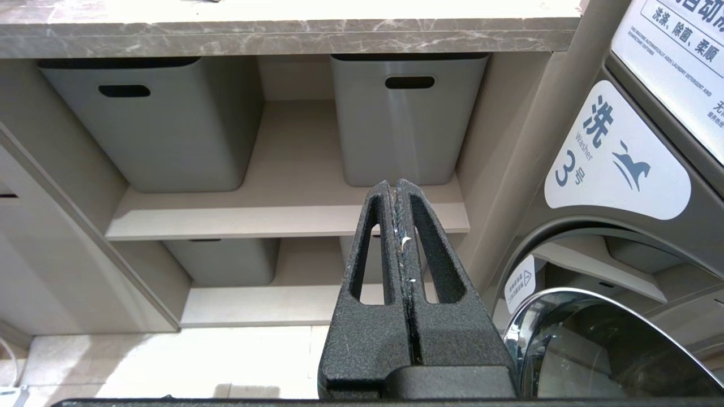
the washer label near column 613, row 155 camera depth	310 mm
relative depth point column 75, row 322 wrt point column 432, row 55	368 mm
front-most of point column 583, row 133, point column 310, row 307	Point column 583, row 133
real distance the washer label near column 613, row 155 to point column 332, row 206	526 mm
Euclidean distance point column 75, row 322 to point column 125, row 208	426 mm
